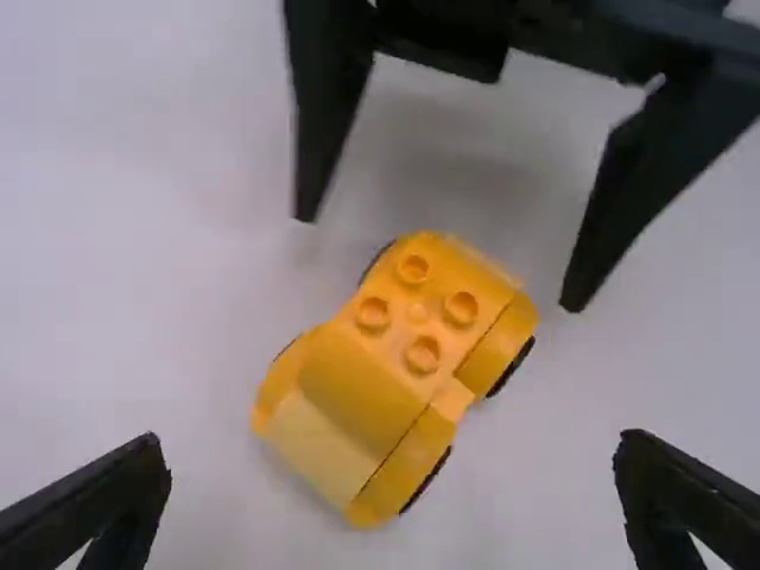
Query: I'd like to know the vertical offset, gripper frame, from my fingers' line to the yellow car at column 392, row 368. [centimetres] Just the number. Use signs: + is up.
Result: +0.3
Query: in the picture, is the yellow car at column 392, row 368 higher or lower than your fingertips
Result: higher
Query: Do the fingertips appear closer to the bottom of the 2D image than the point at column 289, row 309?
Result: yes
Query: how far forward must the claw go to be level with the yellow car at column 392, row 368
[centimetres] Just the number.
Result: 2.6
